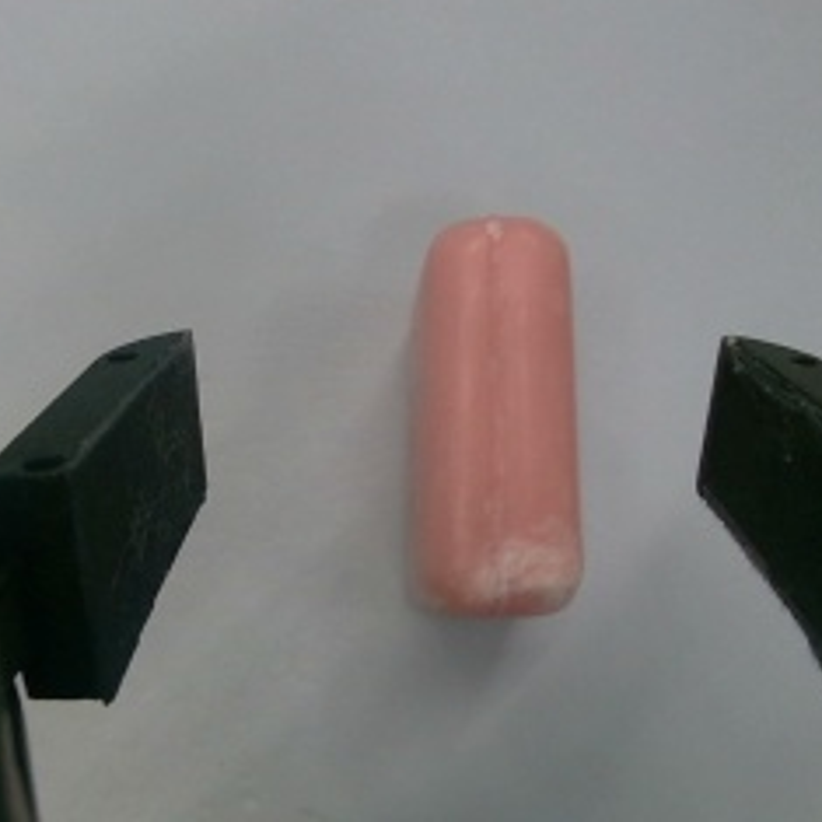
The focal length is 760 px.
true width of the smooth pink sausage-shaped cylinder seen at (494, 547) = 3.1 cm
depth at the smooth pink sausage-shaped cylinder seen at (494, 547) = 13.5 cm
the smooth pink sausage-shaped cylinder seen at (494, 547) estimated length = 7.7 cm
